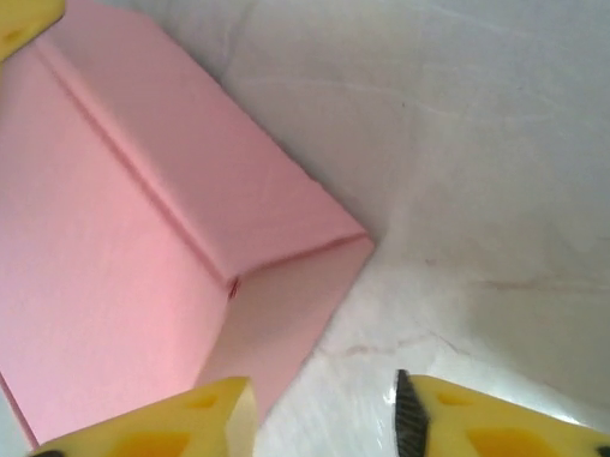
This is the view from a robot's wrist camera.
> The point at x=590, y=418 from the point at x=478, y=383, distance?
a) 8 cm
b) 4 cm
c) 2 cm
d) 1 cm
c)
> The box at pixel x=120, y=245 — depth?
a) 5 cm
b) 10 cm
c) 1 cm
d) 2 cm
b)
> What is the depth value of the point at x=579, y=428?
a) 3 cm
b) 7 cm
c) 4 cm
d) 2 cm
b)
> Is the point at x=106, y=390 or is the point at x=602, y=214 the farther one from the camera?
a) the point at x=106, y=390
b) the point at x=602, y=214
a)
> Tell me the distance from the viewpoint to the point at x=590, y=418.
a) 9 cm
b) 17 cm
a)
> Quick one: depth of the point at x=478, y=383?
a) 7 cm
b) 4 cm
c) 16 cm
d) 10 cm
d)
> please estimate depth for the point at x=294, y=293
a) 10 cm
b) 16 cm
c) 6 cm
d) 3 cm
a)
